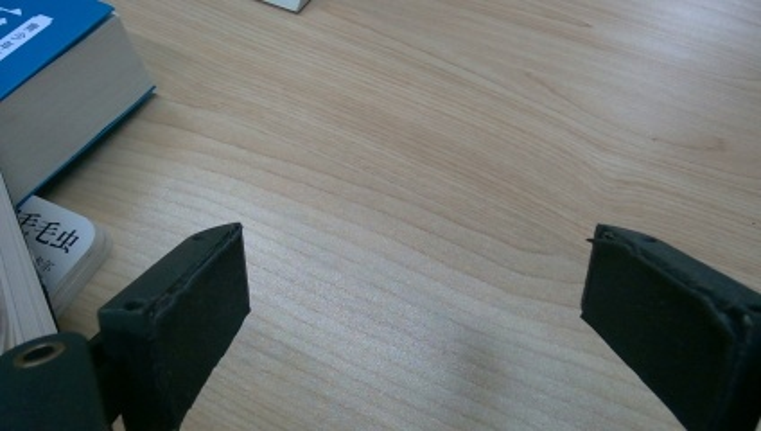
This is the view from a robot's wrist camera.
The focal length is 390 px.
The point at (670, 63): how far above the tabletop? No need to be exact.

0 centimetres

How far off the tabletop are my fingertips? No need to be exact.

3 centimetres

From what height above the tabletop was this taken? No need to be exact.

14 centimetres

